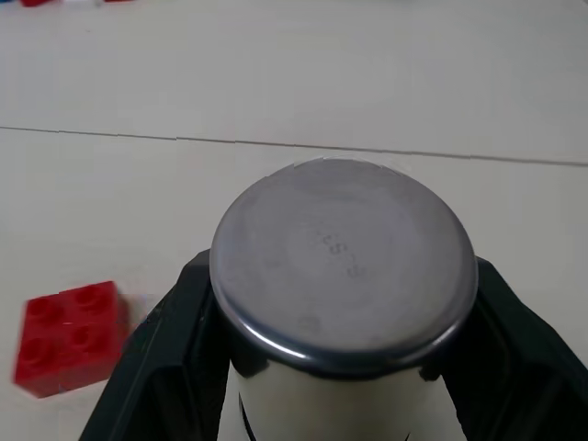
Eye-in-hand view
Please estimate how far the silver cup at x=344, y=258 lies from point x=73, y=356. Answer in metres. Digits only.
0.106
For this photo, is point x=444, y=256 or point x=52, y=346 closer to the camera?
point x=444, y=256
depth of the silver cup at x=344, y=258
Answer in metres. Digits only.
0.062
